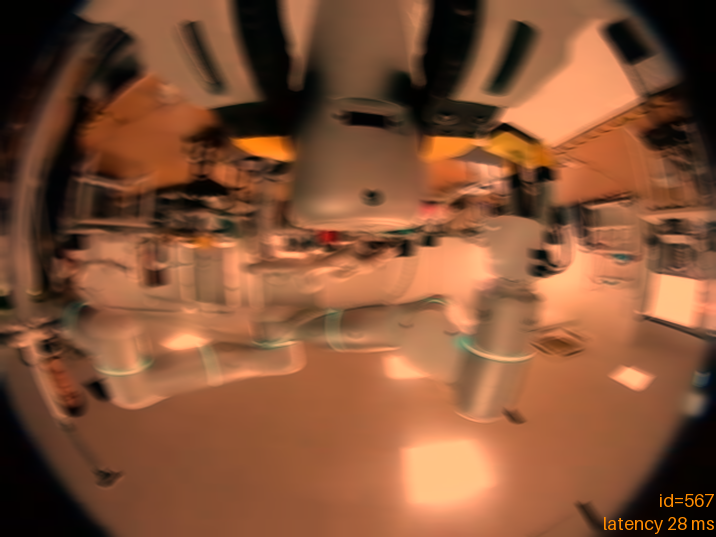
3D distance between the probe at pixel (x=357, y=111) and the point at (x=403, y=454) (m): 2.18
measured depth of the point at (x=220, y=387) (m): 2.25
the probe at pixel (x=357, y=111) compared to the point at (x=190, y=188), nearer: probe at pixel (x=357, y=111)
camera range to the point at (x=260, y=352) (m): 0.48
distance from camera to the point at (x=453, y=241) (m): 4.57
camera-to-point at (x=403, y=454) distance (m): 1.43
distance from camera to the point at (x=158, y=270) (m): 4.17
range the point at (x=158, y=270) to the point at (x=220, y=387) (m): 3.76
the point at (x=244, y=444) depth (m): 1.43
